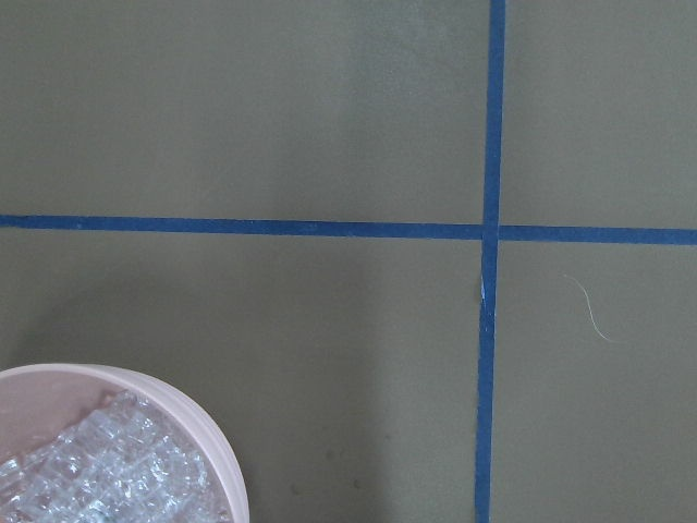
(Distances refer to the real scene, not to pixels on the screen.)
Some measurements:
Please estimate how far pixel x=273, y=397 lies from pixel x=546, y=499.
Roughly 19.4 centimeters
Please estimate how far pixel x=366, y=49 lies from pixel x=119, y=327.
Roughly 26.4 centimeters
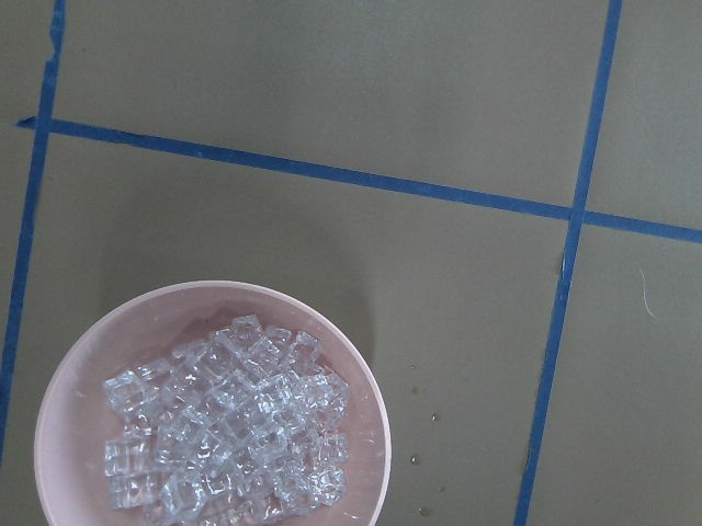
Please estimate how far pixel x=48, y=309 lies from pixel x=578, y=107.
Roughly 43.2 centimeters
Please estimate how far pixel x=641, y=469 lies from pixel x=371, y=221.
Roughly 30.0 centimeters
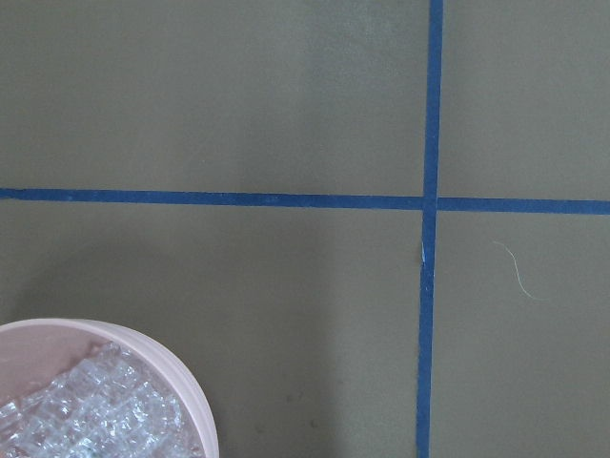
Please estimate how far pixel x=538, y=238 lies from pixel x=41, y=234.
Roughly 39.9 centimeters
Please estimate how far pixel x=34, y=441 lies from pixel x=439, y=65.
Roughly 41.1 centimeters
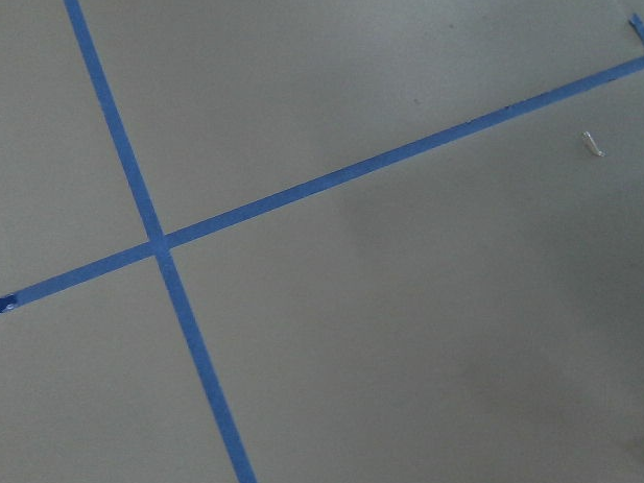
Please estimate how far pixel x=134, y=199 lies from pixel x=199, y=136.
Roughly 6.3 centimeters
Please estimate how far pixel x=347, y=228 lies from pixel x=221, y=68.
Roughly 15.0 centimeters
